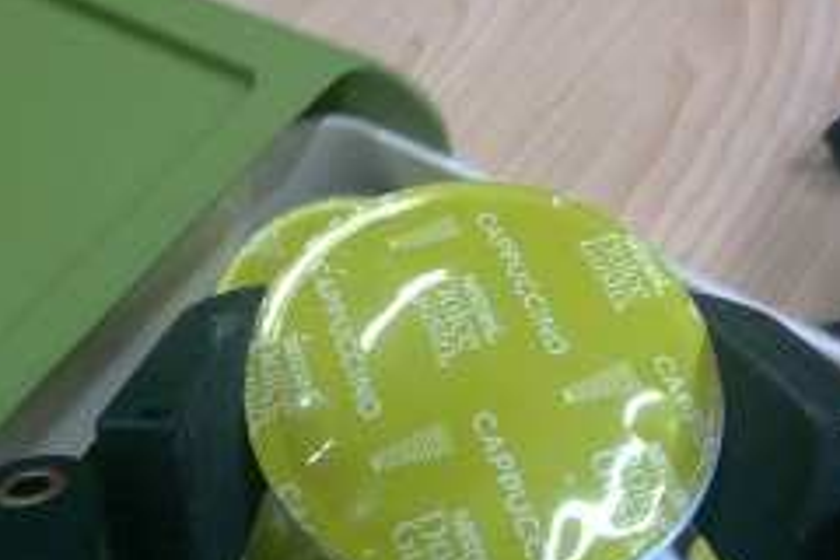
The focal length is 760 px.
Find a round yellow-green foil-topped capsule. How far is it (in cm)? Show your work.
Position in the image: (484, 386)
Endpoints: (246, 397), (719, 397)
Size in pixels = 719 − 246 = 473 px
True size ≈ 5.6 cm
Depth = focal length × true size / size in pixels = 760 × 5.6 / 473 = 9.0 cm
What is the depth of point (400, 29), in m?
0.321
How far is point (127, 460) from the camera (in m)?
0.071
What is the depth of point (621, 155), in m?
0.280
